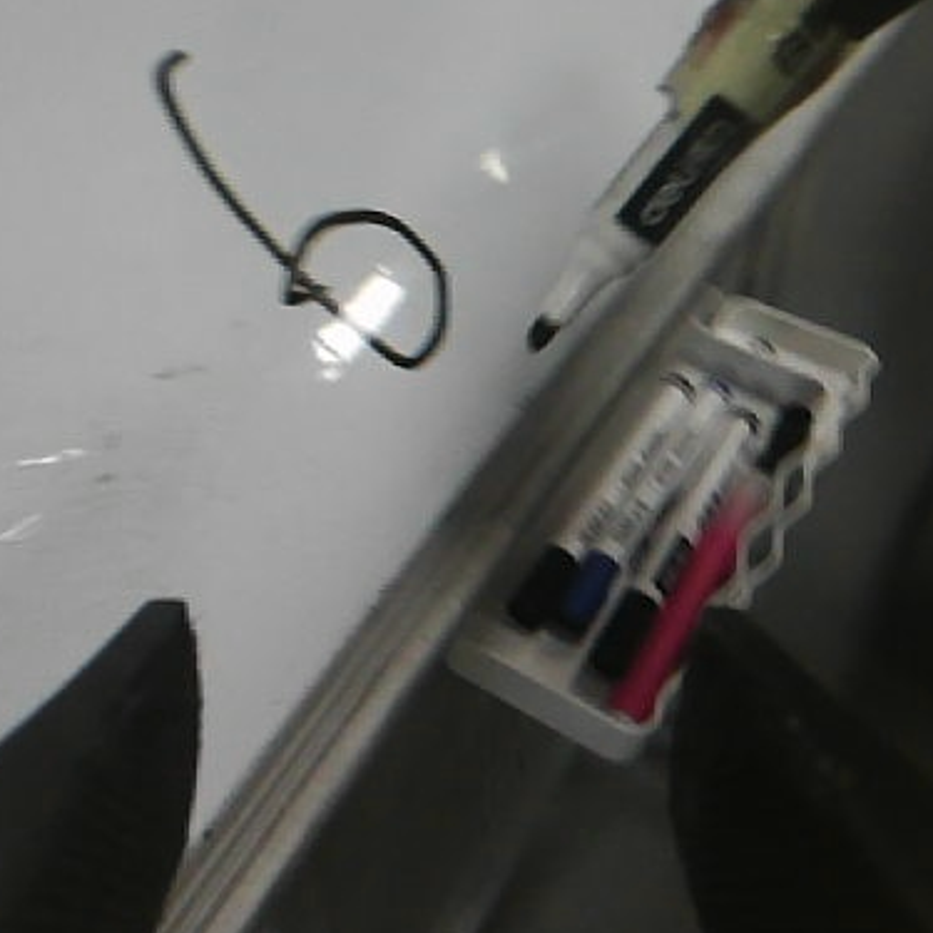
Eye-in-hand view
Should the camera pan right to bring the marker at (643, 217) to the centre of the shot?
A: no B: yes
Answer: B
To tow the marker at (643, 217) further from the centre of the photo, which side of it should the rope be tied to, right or left?
A: right B: left
Answer: A
